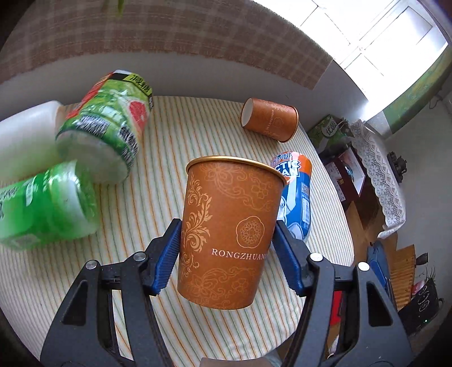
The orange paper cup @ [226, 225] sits 3 in from the camera.
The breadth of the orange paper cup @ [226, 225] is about 2 in.
